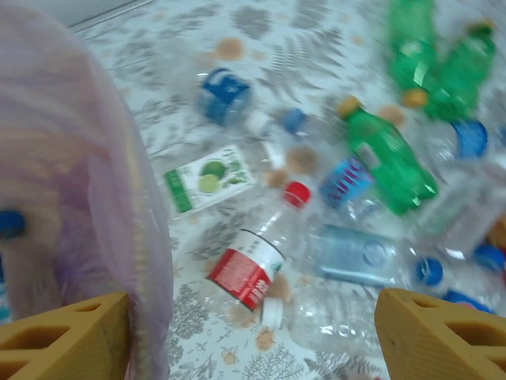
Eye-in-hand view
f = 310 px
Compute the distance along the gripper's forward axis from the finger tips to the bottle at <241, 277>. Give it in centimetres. ~17.6 cm
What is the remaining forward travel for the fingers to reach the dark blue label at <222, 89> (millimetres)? ~314 mm
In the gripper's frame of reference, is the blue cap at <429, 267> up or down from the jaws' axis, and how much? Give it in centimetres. down by 16.3 cm
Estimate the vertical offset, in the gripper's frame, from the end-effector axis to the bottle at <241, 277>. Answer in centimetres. down by 14.2 cm
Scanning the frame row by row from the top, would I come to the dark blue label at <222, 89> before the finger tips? yes
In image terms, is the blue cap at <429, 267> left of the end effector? no
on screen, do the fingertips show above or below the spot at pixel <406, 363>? above
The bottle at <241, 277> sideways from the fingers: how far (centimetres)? left by 1.2 cm
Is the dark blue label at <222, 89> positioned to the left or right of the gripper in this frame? left
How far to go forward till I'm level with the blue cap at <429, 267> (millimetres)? ~219 mm
